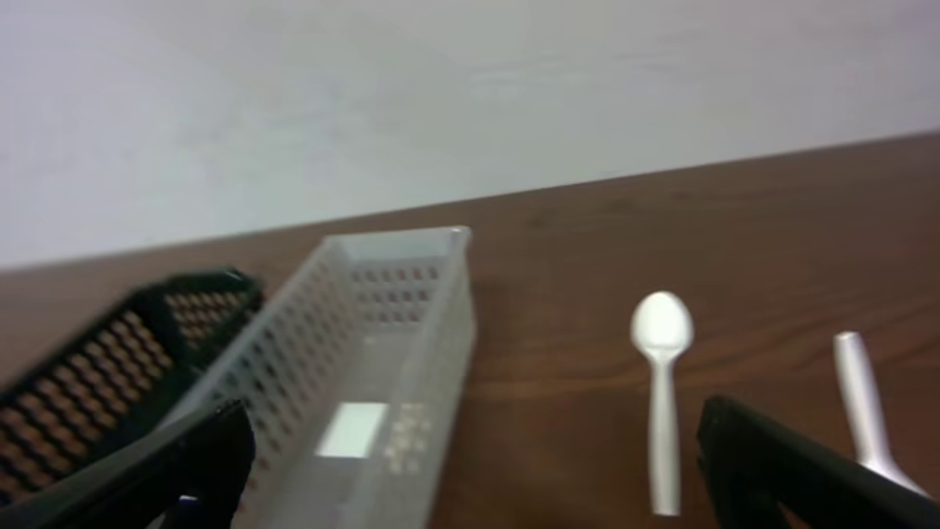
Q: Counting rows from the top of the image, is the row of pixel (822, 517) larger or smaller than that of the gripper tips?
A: larger
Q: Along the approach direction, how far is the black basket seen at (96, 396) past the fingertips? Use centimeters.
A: 21.3
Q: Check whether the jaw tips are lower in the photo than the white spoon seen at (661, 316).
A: yes
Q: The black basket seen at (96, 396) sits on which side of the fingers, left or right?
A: left
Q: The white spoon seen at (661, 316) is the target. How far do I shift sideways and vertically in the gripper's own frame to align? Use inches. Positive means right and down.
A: (5.6, 4.4)
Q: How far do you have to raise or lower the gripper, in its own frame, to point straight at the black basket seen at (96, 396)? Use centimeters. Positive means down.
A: 17.2
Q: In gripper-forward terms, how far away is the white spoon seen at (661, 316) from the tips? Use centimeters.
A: 23.2
